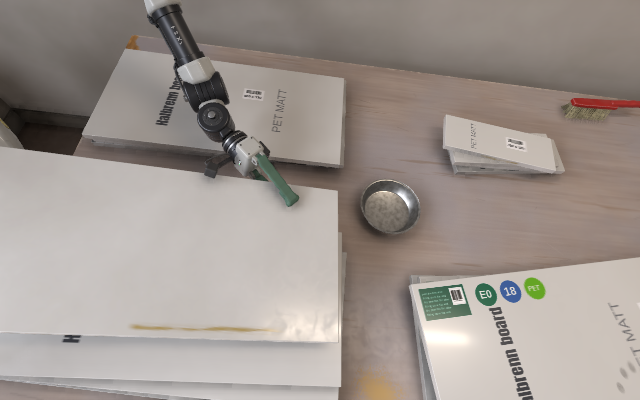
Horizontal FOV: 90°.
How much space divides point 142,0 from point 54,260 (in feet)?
3.215

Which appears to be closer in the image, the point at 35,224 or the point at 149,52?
the point at 35,224

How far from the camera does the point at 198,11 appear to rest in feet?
3.713

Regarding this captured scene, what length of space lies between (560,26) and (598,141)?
417 millimetres

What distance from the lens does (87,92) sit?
1526 millimetres

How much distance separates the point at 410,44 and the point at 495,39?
0.984ft

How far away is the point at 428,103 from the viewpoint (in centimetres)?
108.6

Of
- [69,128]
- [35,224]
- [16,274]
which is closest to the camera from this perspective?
[16,274]

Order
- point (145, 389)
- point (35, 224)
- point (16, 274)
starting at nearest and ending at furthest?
point (16, 274) < point (35, 224) < point (145, 389)

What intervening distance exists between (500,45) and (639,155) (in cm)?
59.9

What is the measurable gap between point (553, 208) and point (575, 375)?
45.9 centimetres

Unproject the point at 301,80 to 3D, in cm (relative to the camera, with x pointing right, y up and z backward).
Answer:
(-5.8, 37.2, -99.7)

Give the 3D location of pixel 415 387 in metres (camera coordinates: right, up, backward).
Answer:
(0.209, -0.410, -0.700)

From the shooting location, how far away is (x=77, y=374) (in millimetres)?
601

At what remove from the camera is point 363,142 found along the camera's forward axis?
0.983m

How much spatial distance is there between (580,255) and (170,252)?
3.439 ft

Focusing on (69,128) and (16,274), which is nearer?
(16,274)

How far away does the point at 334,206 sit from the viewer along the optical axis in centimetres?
73.5

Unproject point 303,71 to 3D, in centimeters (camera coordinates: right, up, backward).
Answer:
(-5.6, 43.8, -109.0)

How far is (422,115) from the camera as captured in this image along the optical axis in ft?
3.474

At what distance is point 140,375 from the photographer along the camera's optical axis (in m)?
0.611

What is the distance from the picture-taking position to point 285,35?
1.196 m

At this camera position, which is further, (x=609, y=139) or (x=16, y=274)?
(x=609, y=139)
